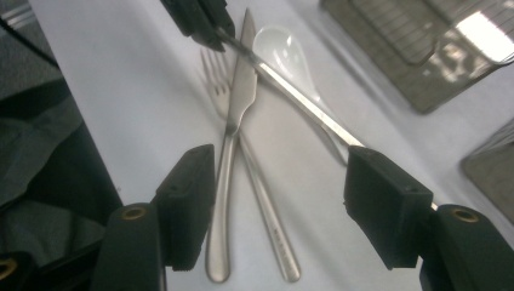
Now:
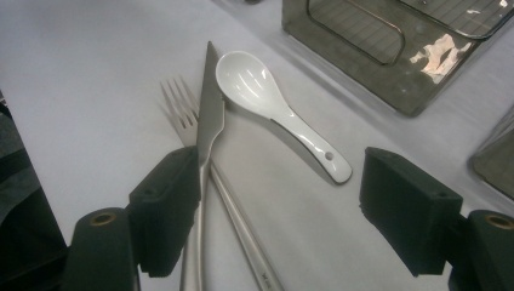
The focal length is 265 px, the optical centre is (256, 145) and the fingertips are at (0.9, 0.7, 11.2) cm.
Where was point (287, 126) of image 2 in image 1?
[311, 108]
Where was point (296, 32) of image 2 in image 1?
[333, 9]
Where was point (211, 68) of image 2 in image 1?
[247, 39]
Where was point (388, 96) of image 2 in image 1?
[407, 90]
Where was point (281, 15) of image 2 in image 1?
out of view
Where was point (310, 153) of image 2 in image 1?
[327, 135]
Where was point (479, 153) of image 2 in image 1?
[473, 156]
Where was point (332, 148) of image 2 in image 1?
[346, 133]
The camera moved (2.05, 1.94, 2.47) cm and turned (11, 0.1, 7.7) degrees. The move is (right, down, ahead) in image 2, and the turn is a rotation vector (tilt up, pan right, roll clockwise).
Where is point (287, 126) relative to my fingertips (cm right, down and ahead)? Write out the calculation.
Same point in image 1: (311, 108)
Lens distortion: small
Without the rotation = (311, 108) rotated by (-11, -0.1, -7.7) degrees = (308, 152)
Shift in y = 152 - 126 = 26 px
Pixels from centre = 152 - 145 = 7 px
Depth = (focal length * move down - pixels from centre * move ahead) / shift = (265 * 1.94 - 7 * 2.47) / 26 = (514.1 - 17.29) / 26 = 496.81 / 26 = 19.1 cm
Right of the camera = (x - centre x) * depth / focal length = (287 - 256) * 19.1 / 265 = 2.2 cm
Down from the camera = (y - centre y) * depth / focal length = (126 - 145) * 19.1 / 265 = -1.4 cm
From the fingertips = (right, down, depth) - fingertips = (2.2, -1.4, 19.1) - (0.9, 0.7, 11.2) = (1.3, -2.1, 7.9) cm
Between the fingers? no
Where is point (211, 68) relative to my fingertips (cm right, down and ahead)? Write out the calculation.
Same point in image 1: (247, 39)
Lens distortion: small
Without the rotation = (247, 39) rotated by (-11, -0.1, -7.7) degrees = (237, 96)
Shift in y = 96 - 68 = 28 px
Pixels from centre = 96 - 145 = -49 px
Depth = (focal length * move down - pixels from centre * move ahead) / shift = (265 * 1.94 - (-49) * 2.47) / 28 = (514.1 - (-121.03)) / 28 = 635.13 / 28 = 22.7 cm
Right of the camera = (x - centre x) * depth / focal length = (211 - 256) * 22.7 / 265 = -3.9 cm
Down from the camera = (y - centre y) * depth / focal length = (68 - 145) * 22.7 / 265 = -6.6 cm
From the fingertips = (right, down, depth) - fingertips = (-3.9, -6.6, 22.7) - (0.9, 0.7, 11.2) = (-4.8, -7.3, 11.5) cm
Between the fingers? no
